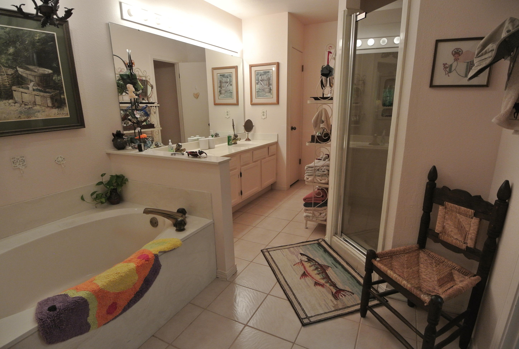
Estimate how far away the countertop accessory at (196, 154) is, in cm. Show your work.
Endpoints: (186, 153), (206, 153)
Physical size ≈ 14.3 cm
Size in pixels = 206 − 186 = 20 px
Focal length ≈ 260 px
Depth = focal length × physical size / size in pixels = 260 × 14.3 / 20 = 185.9 cm
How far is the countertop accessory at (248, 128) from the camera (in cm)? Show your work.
Endpoints: (247, 119), (250, 140)
Physical size ≈ 33.2 cm
Size in pixels = √((250 − 247)² + (140 − 119)²) = 21 px
Depth = focal length × physical size / size in pixels = 260 × 33.2 / 21 = 411.0 cm
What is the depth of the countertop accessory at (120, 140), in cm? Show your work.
Endpoints: (119, 130), (119, 149)
Physical size ≈ 17.1 cm
Size in pixels = 149 − 130 = 19 px
Depth = focal length × physical size / size in pixels = 260 × 17.1 / 19 = 234.0 cm
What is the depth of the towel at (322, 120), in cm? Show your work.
Endpoints: (321, 108), (321, 131)
Physical size ≈ 21.3 cm
Size in pixels = 131 − 108 = 23 px
Depth = focal length × physical size / size in pixels = 260 × 21.3 / 23 = 240.8 cm
